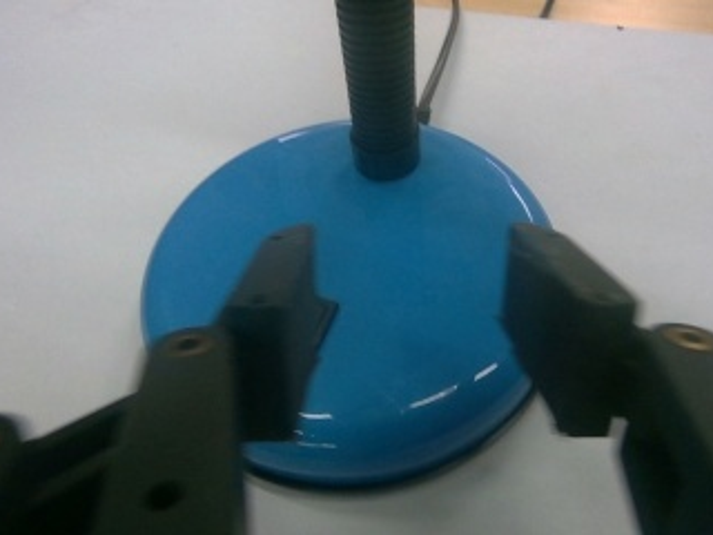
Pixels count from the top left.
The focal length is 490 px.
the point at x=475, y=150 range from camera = 17.7 centimetres
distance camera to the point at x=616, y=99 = 22.8 centimetres
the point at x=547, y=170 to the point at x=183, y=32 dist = 24.4 centimetres
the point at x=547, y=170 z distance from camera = 20.2 centimetres
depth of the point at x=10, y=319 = 18.3 centimetres
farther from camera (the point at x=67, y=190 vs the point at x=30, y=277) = the point at x=67, y=190
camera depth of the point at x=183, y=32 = 31.0 centimetres
